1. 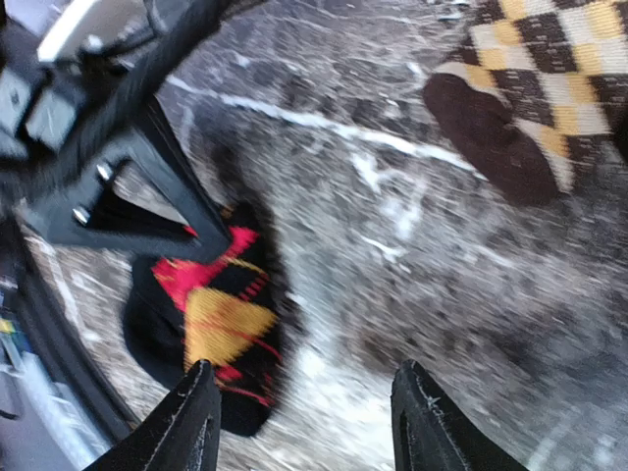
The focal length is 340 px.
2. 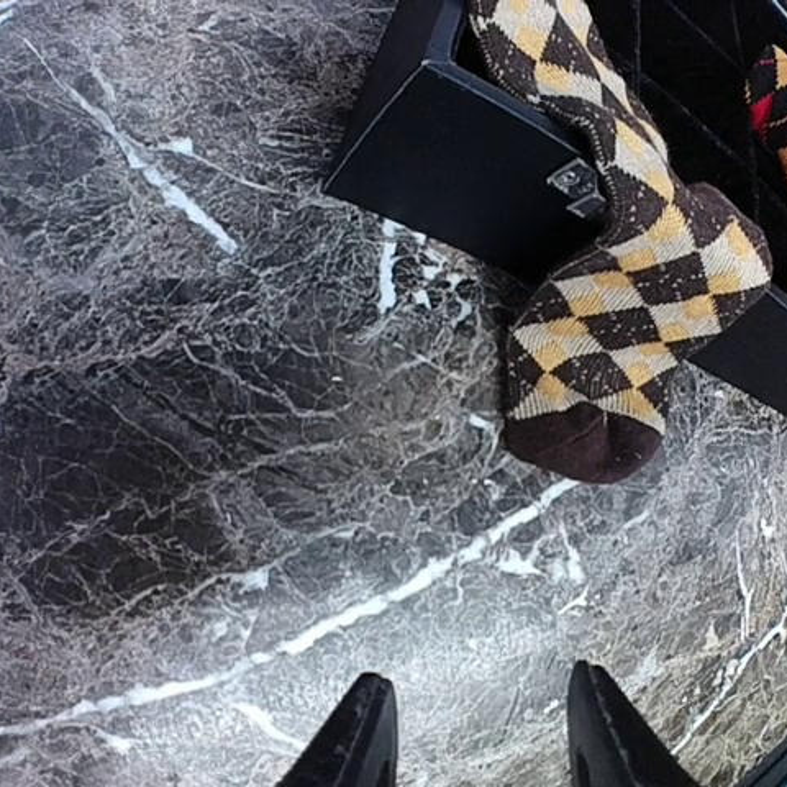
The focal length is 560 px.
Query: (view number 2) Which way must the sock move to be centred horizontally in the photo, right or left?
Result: left
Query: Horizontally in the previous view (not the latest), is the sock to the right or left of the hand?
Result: left
